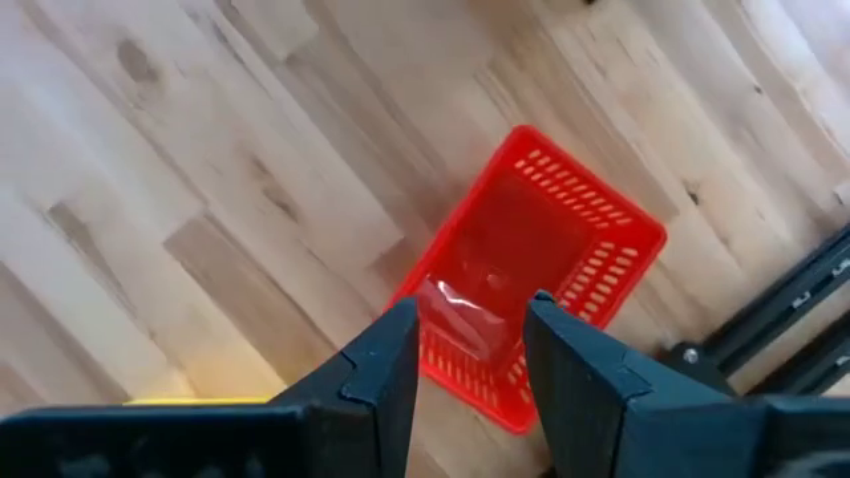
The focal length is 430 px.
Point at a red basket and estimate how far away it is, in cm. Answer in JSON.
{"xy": [545, 231], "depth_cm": 30.8}
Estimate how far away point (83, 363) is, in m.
0.29
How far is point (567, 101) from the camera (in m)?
0.31
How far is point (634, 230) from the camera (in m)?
0.27
